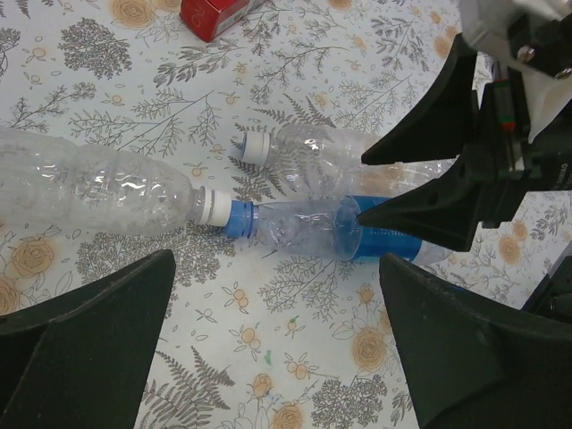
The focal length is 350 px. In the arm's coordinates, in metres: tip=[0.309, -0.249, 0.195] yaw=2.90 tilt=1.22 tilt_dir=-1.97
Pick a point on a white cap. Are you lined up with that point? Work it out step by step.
White cap: pixel (256, 142)
Where the gripper would land if lowered vertically: (199, 294)
Gap right in the image ≈ 0.035 m
Gap up in the image ≈ 0.133 m
Image right, in the arm's axes = (cos(yaw), sin(yaw)) = (cos(2.90), sin(2.90)) = (-0.971, 0.239)
Image up, in the arm's axes = (-sin(yaw), cos(yaw)) = (-0.239, -0.971)
Move = gap right * image right + gap up * image up = 0.035 * (-0.971, 0.239) + 0.133 * (-0.239, -0.971) = (-0.066, -0.121) m
New position = tip + move = (0.309, -0.249) + (-0.066, -0.121) = (0.243, -0.370) m
Length of the move = sqrt((-0.066)^2 + (-0.121)^2) = 0.138 m
Lined up (within 0.02 m)? 0.138 >= 0.02, so no
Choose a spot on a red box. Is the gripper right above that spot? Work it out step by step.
Red box: pixel (207, 17)
Where the gripper would land if lowered vertically: (199, 294)
Gap right in the image ≈ -0.019 m, ignoring height (the point only appears right of the landing spot because of the viewpoint)
Gap up in the image ≈ 0.258 m
Image right, in the arm's axes = (cos(yaw), sin(yaw)) = (cos(2.90), sin(2.90)) = (-0.971, 0.239)
Image up, in the arm's axes = (-sin(yaw), cos(yaw)) = (-0.239, -0.971)
Move = gap right * image right + gap up * image up = -0.019 * (-0.971, 0.239) + 0.258 * (-0.239, -0.971) = (-0.043, -0.255) m
New position = tip + move = (0.309, -0.249) + (-0.043, -0.255) = (0.266, -0.504) m
Length of the move = sqrt((-0.043)^2 + (-0.255)^2) = 0.259 m
Lined up (within 0.02 m)? 0.259 >= 0.02, so no
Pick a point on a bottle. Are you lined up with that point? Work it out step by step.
Bottle: pixel (102, 188)
Where the gripper would land if lowered vertically: (199, 294)
Gap right in the image ≈ -0.083 m
Gap up in the image ≈ 0.067 m
Image right, in the arm's axes = (cos(yaw), sin(yaw)) = (cos(2.90), sin(2.90)) = (-0.971, 0.239)
Image up, in the arm's axes = (-sin(yaw), cos(yaw)) = (-0.239, -0.971)
Move = gap right * image right + gap up * image up = -0.083 * (-0.971, 0.239) + 0.067 * (-0.239, -0.971) = (0.065, -0.085) m
New position = tip + move = (0.309, -0.249) + (0.065, -0.085) = (0.374, -0.334) m
Length of the move = sqrt(0.065^2 + (-0.085)^2) = 0.107 m
Lined up (within 0.02 m)? 0.107 >= 0.02, so no
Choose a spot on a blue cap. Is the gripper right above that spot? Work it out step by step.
Blue cap: pixel (243, 221)
Where the gripper would land if lowered vertically: (199, 294)
Gap right in the image ≈ 0.026 m
Gap up in the image ≈ 0.058 m
Image right, in the arm's axes = (cos(yaw), sin(yaw)) = (cos(2.90), sin(2.90)) = (-0.971, 0.239)
Image up, in the arm's axes = (-sin(yaw), cos(yaw)) = (-0.239, -0.971)
Move = gap right * image right + gap up * image up = 0.026 * (-0.971, 0.239) + 0.058 * (-0.239, -0.971) = (-0.039, -0.050) m
New position = tip + move = (0.309, -0.249) + (-0.039, -0.050) = (0.270, -0.299) m
Length of the move = sqrt((-0.039)^2 + (-0.050)^2) = 0.063 m
Lined up (within 0.02 m)? 0.063 >= 0.02, so no
